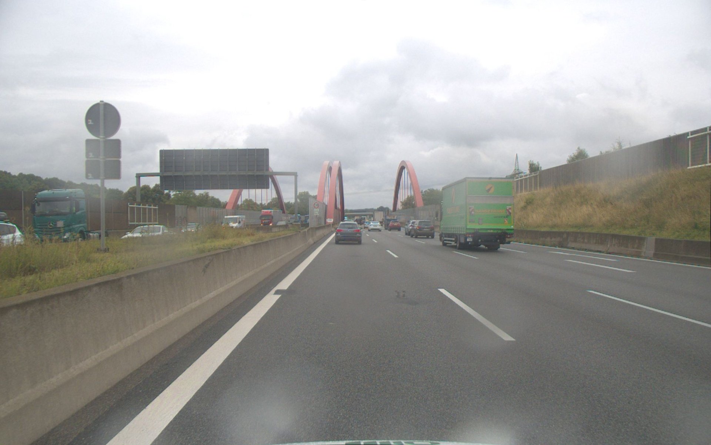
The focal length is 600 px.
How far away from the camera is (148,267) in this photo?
25.3 feet

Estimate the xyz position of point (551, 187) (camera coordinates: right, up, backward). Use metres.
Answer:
(20.82, 3.24, -65.49)

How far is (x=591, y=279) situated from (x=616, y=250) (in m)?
16.5

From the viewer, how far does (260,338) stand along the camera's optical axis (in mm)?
7875

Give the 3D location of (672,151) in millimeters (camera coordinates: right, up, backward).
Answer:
(22013, 4566, -42294)

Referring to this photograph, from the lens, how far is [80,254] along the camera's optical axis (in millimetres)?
8959

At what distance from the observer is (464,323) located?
9111 mm

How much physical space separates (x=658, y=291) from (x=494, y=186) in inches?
666

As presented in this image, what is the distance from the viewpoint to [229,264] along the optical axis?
37.6 ft

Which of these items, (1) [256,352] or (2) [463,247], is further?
(2) [463,247]

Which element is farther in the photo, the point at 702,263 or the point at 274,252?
the point at 702,263

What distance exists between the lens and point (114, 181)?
42.7 ft

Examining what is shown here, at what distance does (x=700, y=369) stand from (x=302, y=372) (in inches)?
166

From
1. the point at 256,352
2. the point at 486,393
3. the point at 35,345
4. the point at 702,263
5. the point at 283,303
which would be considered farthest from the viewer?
the point at 702,263

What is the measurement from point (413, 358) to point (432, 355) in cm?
27

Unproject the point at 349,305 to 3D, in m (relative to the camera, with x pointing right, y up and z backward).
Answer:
(-0.21, -1.51, -10.95)

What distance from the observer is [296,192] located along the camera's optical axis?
251ft

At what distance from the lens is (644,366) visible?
6.42 metres

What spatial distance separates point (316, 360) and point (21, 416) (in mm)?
3238

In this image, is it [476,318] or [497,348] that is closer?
[497,348]

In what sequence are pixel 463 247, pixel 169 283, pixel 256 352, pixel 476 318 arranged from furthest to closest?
pixel 463 247, pixel 476 318, pixel 169 283, pixel 256 352

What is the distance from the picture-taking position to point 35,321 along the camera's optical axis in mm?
4355

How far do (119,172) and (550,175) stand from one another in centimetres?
6104
